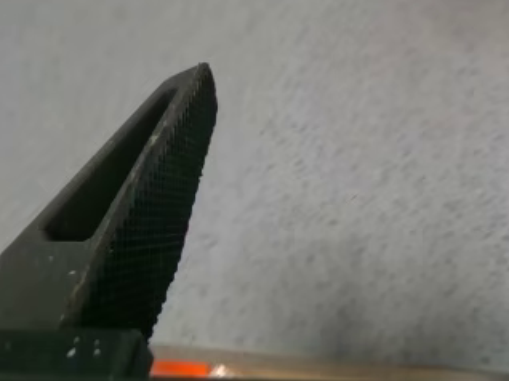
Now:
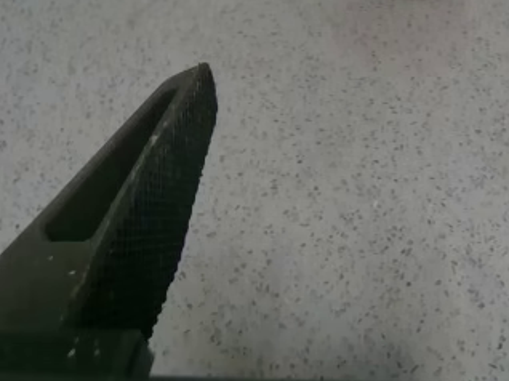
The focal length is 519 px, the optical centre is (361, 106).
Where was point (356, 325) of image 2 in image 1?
[462, 305]
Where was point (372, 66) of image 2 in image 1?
[470, 56]
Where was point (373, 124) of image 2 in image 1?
[473, 114]
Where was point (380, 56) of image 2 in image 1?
[477, 46]
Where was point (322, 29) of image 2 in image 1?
[420, 22]
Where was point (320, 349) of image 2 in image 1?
[431, 325]
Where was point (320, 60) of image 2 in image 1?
[420, 53]
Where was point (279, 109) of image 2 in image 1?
[384, 104]
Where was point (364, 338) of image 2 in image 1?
[469, 317]
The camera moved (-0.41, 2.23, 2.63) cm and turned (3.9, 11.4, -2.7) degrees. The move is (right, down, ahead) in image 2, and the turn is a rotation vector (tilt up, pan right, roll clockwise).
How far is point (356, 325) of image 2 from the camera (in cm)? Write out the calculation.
In image 1: (462, 305)
Lens distortion: small
Corrected for the turn = (462, 305) rotated by (-3.9, -11.4, 2.7) degrees = (348, 345)
Parallax in y = 345 - 325 = 20 px
Pixels from centre = 345 - 106 = 239 px
Depth = (focal length * move down - pixels from centre * move ahead) / parallax = (519 * 2.23 - 239 * 2.63) / 20 = (1157.37 - 628.57) / 20 = 528.8 / 20 = 26.4 cm
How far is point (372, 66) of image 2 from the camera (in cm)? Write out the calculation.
In image 1: (470, 56)
Lens distortion: small
Corrected for the turn = (470, 56) rotated by (-3.9, -11.4, 2.7) degrees = (366, 95)
Parallax in y = 95 - 66 = 29 px
Pixels from centre = 95 - 106 = -11 px
Depth = (focal length * move down - pixels from centre * move ahead) / parallax = (519 * 2.23 - (-11) * 2.63) / 29 = (1157.37 - (-28.93)) / 29 = 1186.3 / 29 = 40.9 cm
